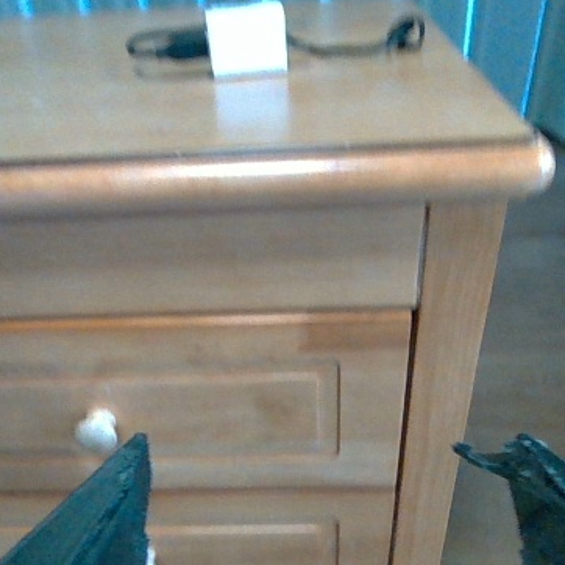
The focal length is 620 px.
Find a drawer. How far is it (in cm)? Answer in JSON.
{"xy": [244, 400], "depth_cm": 37.0}
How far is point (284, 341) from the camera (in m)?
0.343
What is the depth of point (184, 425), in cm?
38.4
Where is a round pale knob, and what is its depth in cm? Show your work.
Position in the image: (99, 428)
Endpoints: (75, 430), (116, 430)
Size in the image = 116 - 75 = 41 px
Real size ≈ 2.4 cm
Depth = focal length × real size / size in the image = 620 × 2.4 / 41 = 36.3 cm
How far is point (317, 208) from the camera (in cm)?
29.4
